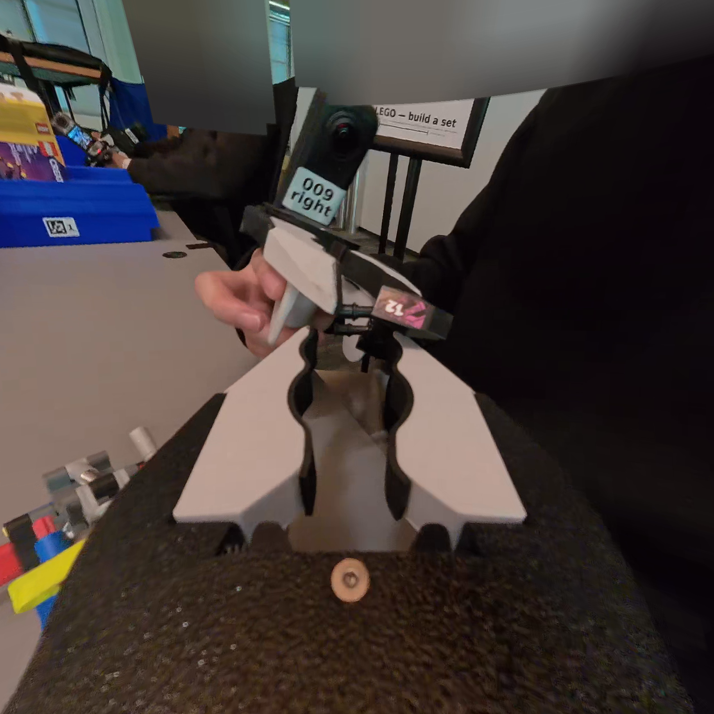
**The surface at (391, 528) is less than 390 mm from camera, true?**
yes

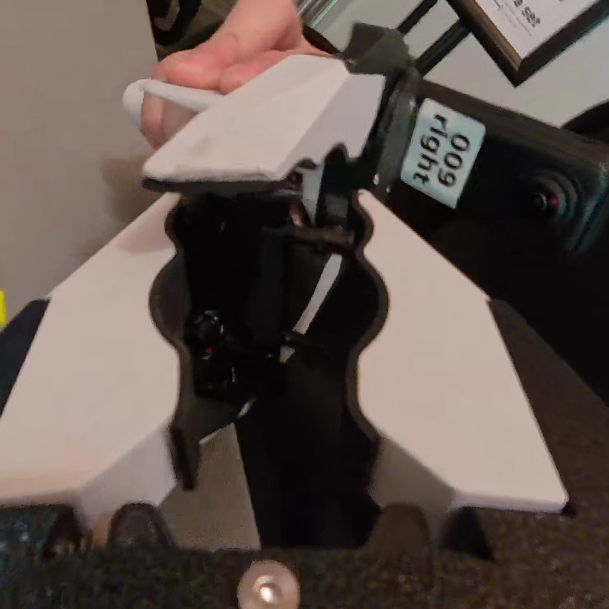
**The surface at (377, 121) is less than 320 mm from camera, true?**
yes

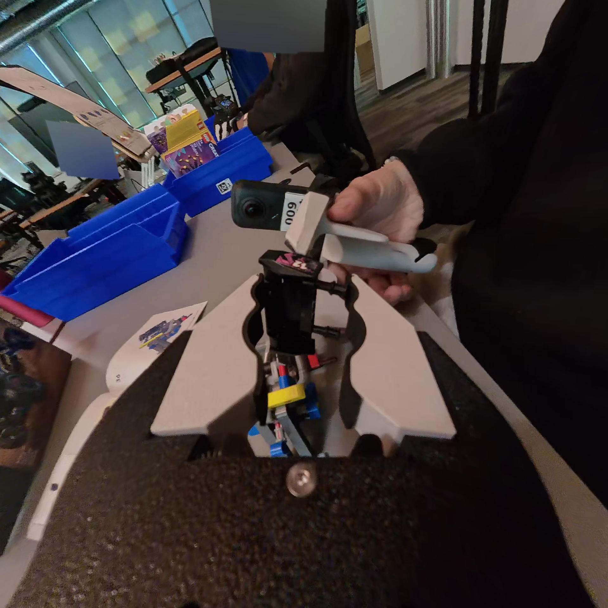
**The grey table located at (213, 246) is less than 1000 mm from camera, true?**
yes

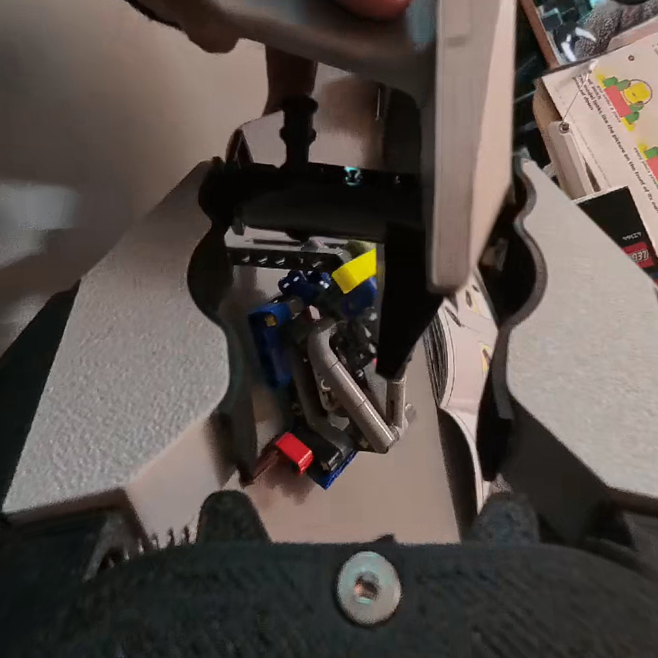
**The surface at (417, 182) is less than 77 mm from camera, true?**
no

